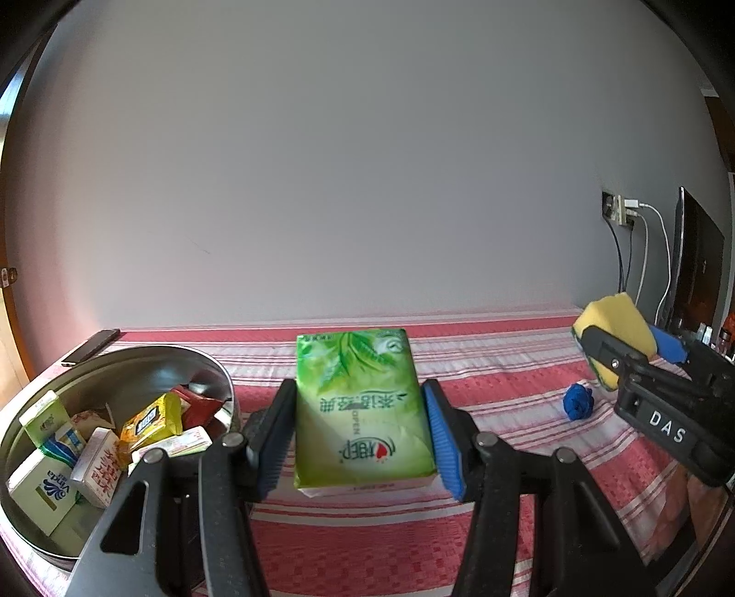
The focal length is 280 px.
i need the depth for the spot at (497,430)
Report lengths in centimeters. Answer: 21.0 cm
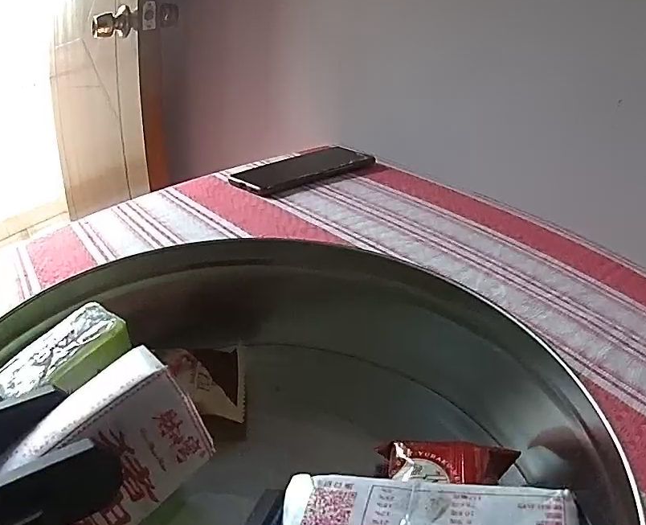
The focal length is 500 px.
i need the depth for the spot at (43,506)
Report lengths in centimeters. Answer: 8.6 cm
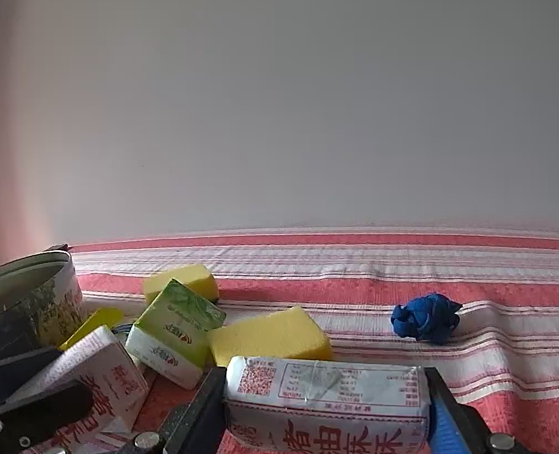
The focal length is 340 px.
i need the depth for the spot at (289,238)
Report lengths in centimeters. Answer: 48.0 cm
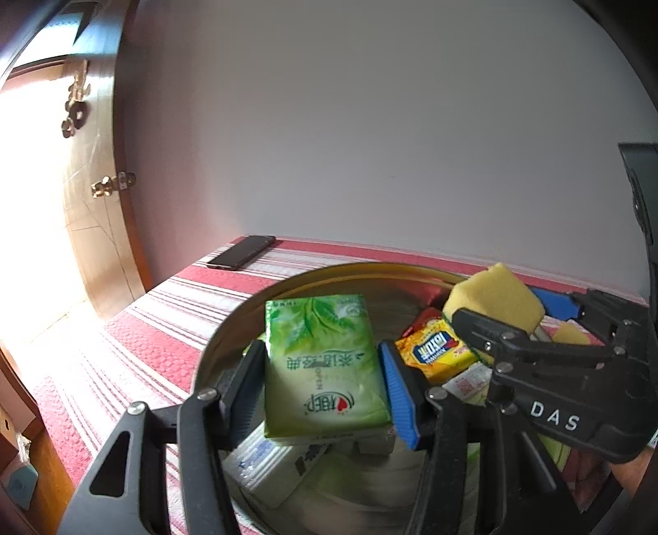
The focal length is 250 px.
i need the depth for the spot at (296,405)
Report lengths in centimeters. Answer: 8.8 cm
